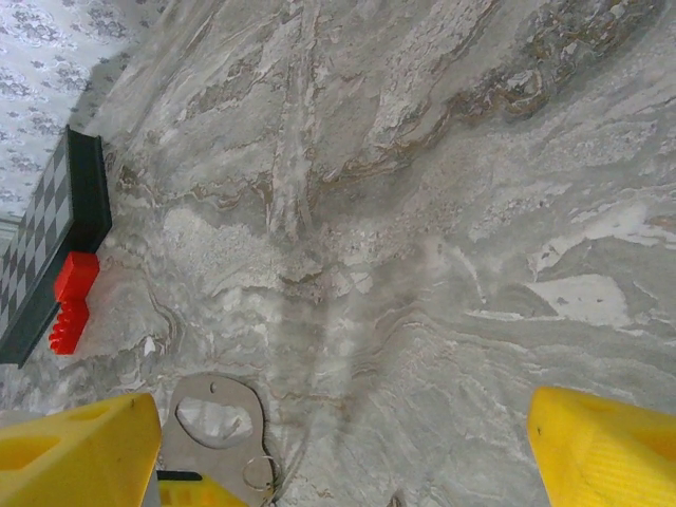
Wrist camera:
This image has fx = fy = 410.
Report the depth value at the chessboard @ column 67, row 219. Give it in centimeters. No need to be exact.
Roughly 49cm from the viewpoint.

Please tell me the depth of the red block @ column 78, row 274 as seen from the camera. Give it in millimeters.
Somewhere near 492mm.

